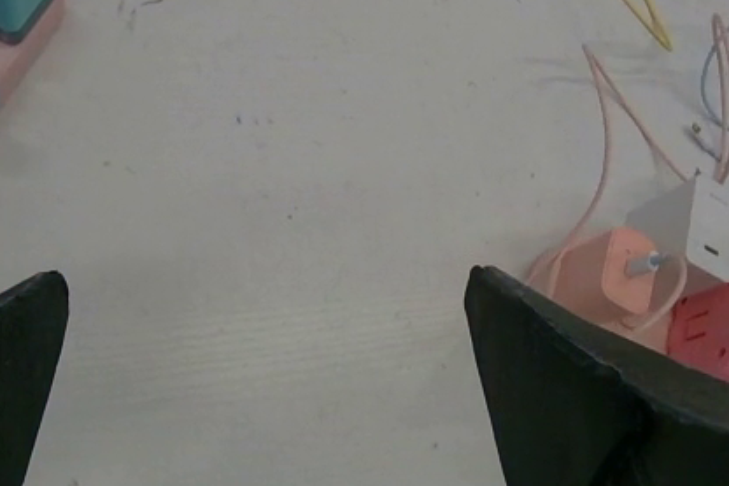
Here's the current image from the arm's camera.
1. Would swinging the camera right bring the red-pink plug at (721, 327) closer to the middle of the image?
Yes
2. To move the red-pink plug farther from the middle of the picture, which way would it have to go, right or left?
Right
